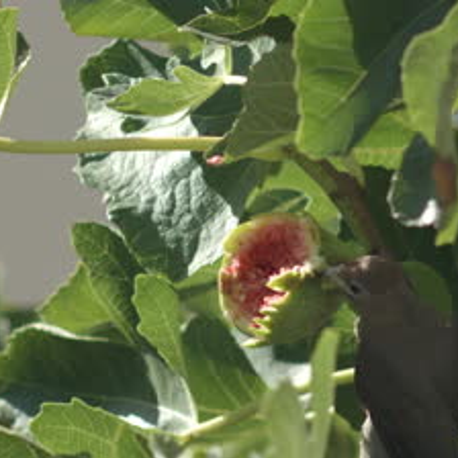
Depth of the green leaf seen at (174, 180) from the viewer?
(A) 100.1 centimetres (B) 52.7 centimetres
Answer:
(A) 100.1 centimetres
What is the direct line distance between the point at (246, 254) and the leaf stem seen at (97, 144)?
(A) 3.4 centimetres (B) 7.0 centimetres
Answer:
(B) 7.0 centimetres
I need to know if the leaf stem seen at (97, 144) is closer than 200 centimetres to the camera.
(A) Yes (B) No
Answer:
(A) Yes
